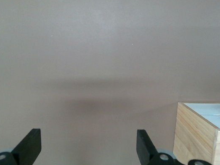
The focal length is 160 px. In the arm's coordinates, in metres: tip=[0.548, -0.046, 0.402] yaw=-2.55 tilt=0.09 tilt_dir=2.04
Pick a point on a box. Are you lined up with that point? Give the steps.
Box: at (204, 133)
Where the gripper would land: (98, 68)
Error right in the image ≈ 0.285 m
Error up in the image ≈ -0.158 m
Image right, in the arm's axes = (cos(yaw), sin(yaw)) = (cos(-2.55), sin(-2.55)) = (-0.830, -0.558)
Image up, in the arm's axes = (-sin(yaw), cos(yaw)) = (0.558, -0.830)
Move = error right × image right + error up × image up = 0.285 × (-0.830, -0.558) + (-0.158) × (0.558, -0.830) = (-0.325, -0.028) m
Goal = tip + move = (0.548, -0.046) + (-0.325, -0.028) = (0.223, -0.074) m
Distance to move = √((-0.325)² + (-0.028)²) = 0.326 m
Lined up (within 0.02 m)? 0.326 ≥ 0.02, so no
